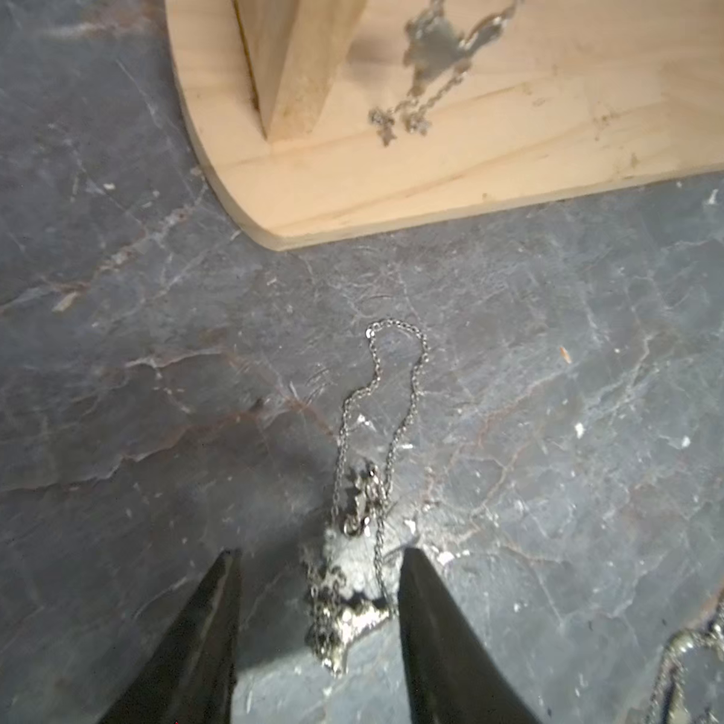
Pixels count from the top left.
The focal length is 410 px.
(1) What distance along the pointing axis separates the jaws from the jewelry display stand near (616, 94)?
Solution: It's 4 inches.
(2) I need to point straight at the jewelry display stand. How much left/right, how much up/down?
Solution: Shift it 4 inches to the right and 4 inches up.
